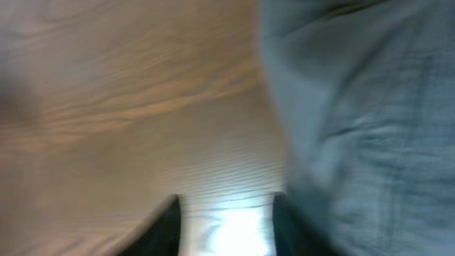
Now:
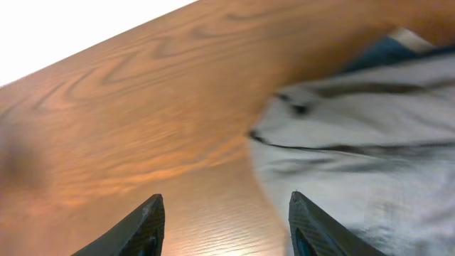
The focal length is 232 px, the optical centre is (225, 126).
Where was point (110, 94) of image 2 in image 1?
[90, 11]
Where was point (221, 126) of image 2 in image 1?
[227, 47]
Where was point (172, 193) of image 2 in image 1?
[171, 129]
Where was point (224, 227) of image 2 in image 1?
[230, 168]
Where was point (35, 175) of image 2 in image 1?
[22, 110]
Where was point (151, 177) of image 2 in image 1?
[146, 111]
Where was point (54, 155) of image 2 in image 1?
[38, 88]
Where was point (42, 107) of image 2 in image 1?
[14, 30]
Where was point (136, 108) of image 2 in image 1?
[122, 28]
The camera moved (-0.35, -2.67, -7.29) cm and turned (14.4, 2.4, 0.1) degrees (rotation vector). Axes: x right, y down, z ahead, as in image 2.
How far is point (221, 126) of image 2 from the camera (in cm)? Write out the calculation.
Same point in image 1: (227, 47)
Lens distortion: small
With the camera's turn undone = (227, 47) rotated by (-14.4, -2.4, -0.1) degrees = (217, 108)
Shift in y = 108 − 126 = -18 px
Pixels from centre = 108 − 126 = -18 px
Depth = (focal length × move down − pixels from centre × move ahead) / shift = (232 × (-2.67) − (-18) × (-7.29)) / (-18) = (-619.44 − 131.22) / (-18) = -750.66 / (-18) = 41.7 cm
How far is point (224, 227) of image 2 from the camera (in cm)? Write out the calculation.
Same point in image 1: (230, 168)
Lens distortion: small
With the camera's turn undone = (230, 168) rotated by (-14.4, -2.4, -0.1) degrees = (220, 233)
Shift in y = 233 − 227 = 6 px, too small to triangulate
Depth ≈ 38.1 cm
